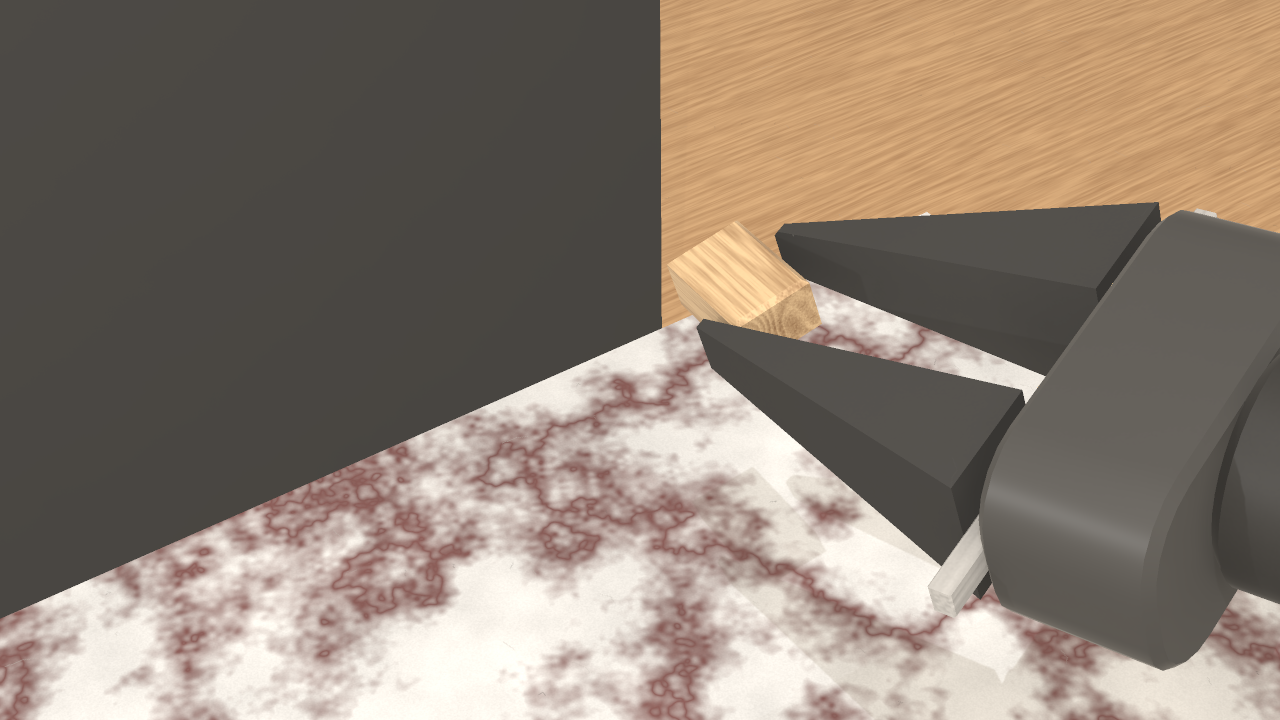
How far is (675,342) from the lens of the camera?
0.866 m

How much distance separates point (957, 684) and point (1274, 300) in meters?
0.314

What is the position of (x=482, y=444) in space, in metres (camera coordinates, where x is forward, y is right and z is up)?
(0.818, -0.064, -0.034)

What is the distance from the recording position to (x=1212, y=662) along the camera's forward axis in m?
0.725

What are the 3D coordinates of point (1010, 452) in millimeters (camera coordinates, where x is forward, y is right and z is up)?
(426, 78, -20)

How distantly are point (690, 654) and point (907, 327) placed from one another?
0.210 m

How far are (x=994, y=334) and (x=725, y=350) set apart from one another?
2.62 inches

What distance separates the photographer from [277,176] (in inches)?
39.81

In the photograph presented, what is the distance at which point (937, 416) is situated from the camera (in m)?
0.450

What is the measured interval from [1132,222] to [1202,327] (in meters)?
0.048

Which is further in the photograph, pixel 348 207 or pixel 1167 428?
pixel 348 207

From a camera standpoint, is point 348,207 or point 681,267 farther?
point 348,207

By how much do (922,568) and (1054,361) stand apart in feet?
0.927

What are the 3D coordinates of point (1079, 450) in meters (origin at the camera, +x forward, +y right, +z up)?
(0.420, 0.092, -0.019)

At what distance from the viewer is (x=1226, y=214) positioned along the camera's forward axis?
223.4 cm

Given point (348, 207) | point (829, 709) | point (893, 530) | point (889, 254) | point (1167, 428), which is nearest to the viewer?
point (1167, 428)

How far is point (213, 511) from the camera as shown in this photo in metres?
1.110

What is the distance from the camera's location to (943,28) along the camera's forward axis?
2.545 m

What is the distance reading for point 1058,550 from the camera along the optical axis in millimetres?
419

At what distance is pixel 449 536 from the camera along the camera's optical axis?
30.63 inches

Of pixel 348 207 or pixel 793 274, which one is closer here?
pixel 793 274

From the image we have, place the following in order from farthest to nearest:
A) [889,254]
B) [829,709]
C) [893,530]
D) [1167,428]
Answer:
1. [893,530]
2. [829,709]
3. [889,254]
4. [1167,428]

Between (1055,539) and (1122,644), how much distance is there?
0.029 metres
